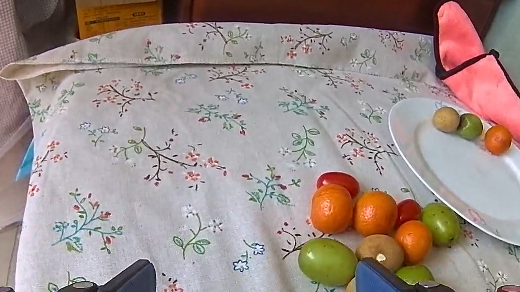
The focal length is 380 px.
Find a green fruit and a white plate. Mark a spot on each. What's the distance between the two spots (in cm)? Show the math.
Green fruit: at (328, 261), depth ≈ 21.2 cm
White plate: at (498, 192), depth ≈ 31.2 cm
Gap across the image ≈ 19.2 cm
Depth gap = 31.2 − 21.2 = 10.0 cm
Total distance = √(gap across the image² + depth gap²) = √(19.2² + 10.0²) = 21.6 cm
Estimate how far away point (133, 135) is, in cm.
28.9
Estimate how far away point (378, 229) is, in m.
0.239
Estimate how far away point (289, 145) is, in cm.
31.1
